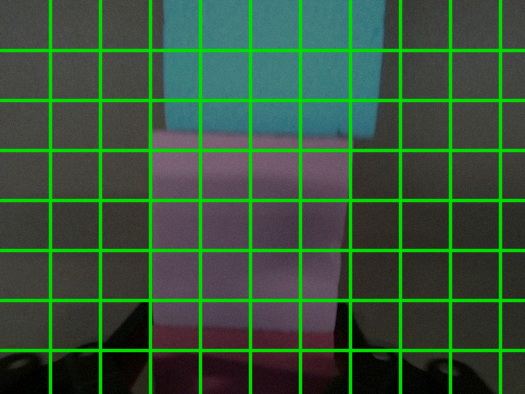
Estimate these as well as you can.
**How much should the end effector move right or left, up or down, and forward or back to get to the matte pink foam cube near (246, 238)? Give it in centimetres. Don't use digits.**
Zero centimetres to the right, six centimetres up, six centimetres back.

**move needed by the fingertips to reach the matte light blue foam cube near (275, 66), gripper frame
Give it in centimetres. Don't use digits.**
One centimetre to the right, eleven centimetres up, seven centimetres back.

